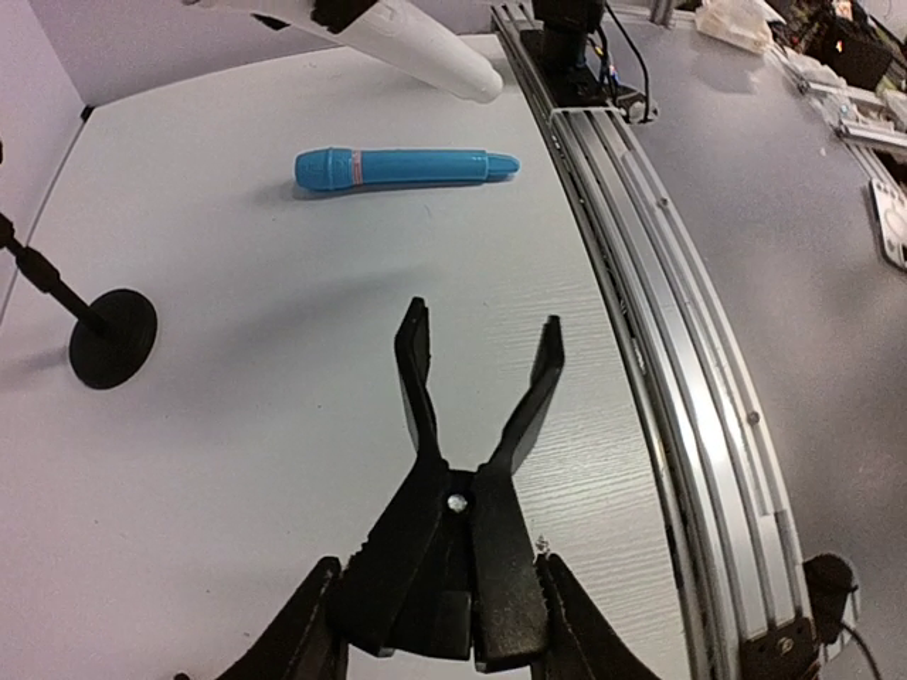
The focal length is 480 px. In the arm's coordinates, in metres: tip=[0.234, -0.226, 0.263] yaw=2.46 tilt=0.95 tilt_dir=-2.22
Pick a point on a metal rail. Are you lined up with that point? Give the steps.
Metal rail: at (666, 354)
Spot straight below the gripper: (439, 581)
Error right in the image ≈ 0.186 m
Error up in the image ≈ 0.173 m
Image right, in the arm's axes = (cos(yaw), sin(yaw)) = (cos(2.46), sin(2.46)) = (-0.777, 0.630)
Image up, in the arm's axes = (-sin(yaw), cos(yaw)) = (-0.630, -0.777)
Move = error right × image right + error up × image up = 0.186 × (-0.777, 0.630) + 0.173 × (-0.630, -0.777) = (-0.254, -0.017) m
New position = tip + move = (0.234, -0.226) + (-0.254, -0.017) = (-0.020, -0.243) m
Length of the move = √((-0.254)² + (-0.017)²) = 0.255 m
Lined up (within 0.02 m)? 0.255 ≥ 0.02, so no
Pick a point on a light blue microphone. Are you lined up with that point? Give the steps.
Light blue microphone: at (404, 169)
Spot straight below the gripper: (439, 581)
Error right in the image ≈ -0.046 m
Error up in the image ≈ 0.380 m
Image right, in the arm's axes = (cos(yaw), sin(yaw)) = (cos(2.46), sin(2.46)) = (-0.777, 0.630)
Image up, in the arm's axes = (-sin(yaw), cos(yaw)) = (-0.630, -0.777)
Move = error right × image right + error up × image up = -0.046 × (-0.777, 0.630) + 0.380 × (-0.630, -0.777) = (-0.204, -0.324) m
New position = tip + move = (0.234, -0.226) + (-0.204, -0.324) = (0.030, -0.550) m
Length of the move = √((-0.204)² + (-0.324)²) = 0.383 m
Lined up (within 0.02 m)? 0.383 ≥ 0.02, so no
